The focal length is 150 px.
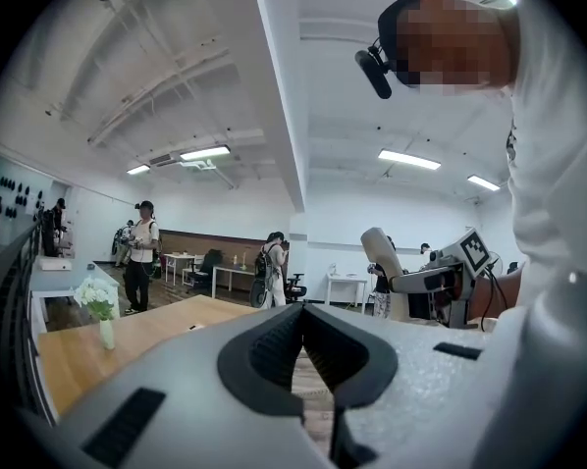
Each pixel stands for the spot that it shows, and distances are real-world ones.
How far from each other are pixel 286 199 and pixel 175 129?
9.972 ft

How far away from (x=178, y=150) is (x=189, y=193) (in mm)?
1782

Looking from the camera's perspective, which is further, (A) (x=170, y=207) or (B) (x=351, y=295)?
(A) (x=170, y=207)

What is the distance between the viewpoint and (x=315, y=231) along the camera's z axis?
347.7 cm

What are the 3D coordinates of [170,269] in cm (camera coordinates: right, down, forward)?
(-376.9, 107.2, 375.1)

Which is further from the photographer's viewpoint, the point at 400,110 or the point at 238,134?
the point at 238,134

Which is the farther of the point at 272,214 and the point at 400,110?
the point at 272,214

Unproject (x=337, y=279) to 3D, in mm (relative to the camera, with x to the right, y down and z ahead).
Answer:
(910, 940, 2952)

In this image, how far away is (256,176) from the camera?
147.06 inches

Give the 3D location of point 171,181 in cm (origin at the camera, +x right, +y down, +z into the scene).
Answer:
(-430.0, -185.9, 420.4)

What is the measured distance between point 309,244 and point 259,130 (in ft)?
8.767

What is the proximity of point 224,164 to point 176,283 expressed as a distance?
3.338 meters

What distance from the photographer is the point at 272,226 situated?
143.35 inches

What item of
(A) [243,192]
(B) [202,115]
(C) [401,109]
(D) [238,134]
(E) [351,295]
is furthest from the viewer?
(A) [243,192]

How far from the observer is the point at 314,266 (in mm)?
3428

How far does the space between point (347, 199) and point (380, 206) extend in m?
0.851

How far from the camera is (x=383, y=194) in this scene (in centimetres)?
333.1

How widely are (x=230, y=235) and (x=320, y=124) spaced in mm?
3284

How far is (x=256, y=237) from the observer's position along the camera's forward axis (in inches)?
143.82

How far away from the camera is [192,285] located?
10.613 ft

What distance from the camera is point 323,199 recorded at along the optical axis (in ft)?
11.517

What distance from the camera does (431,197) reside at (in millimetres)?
3139

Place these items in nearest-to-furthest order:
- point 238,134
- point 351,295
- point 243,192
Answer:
1. point 238,134
2. point 351,295
3. point 243,192
